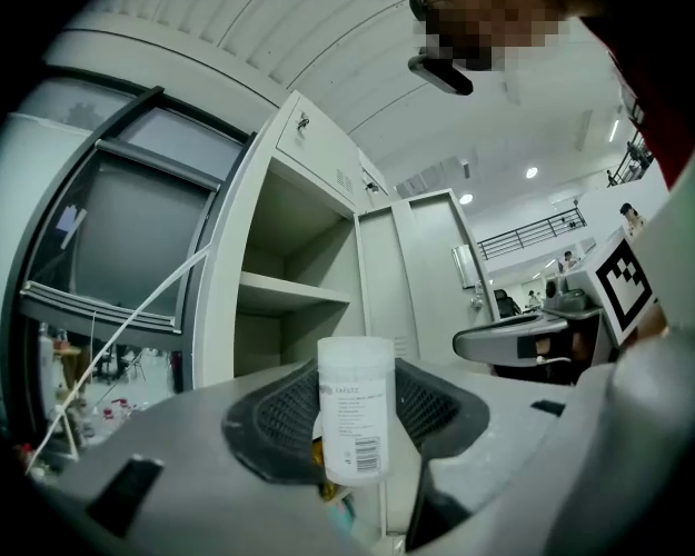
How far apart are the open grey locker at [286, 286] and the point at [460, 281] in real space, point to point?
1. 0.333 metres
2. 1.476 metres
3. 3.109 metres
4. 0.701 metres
1
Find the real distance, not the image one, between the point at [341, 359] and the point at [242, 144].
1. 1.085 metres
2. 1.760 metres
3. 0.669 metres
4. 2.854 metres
2
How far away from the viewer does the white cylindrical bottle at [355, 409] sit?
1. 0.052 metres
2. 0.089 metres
2
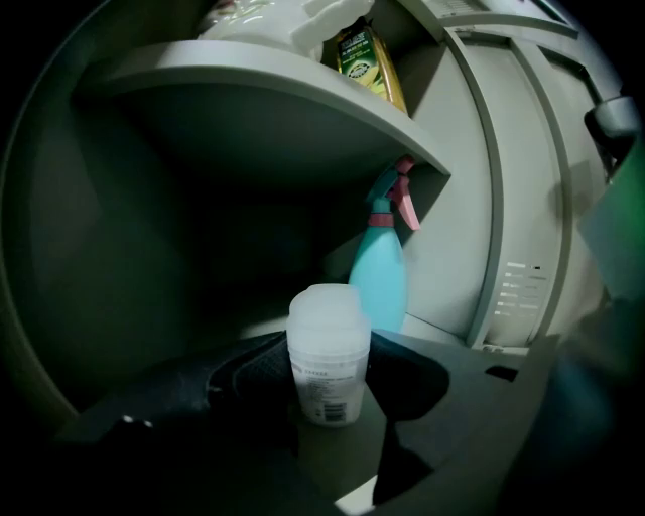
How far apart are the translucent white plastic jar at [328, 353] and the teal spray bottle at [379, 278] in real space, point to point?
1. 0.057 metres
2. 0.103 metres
2
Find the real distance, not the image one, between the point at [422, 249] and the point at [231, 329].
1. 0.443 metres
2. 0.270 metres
2
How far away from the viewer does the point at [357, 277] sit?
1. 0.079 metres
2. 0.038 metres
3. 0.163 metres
3
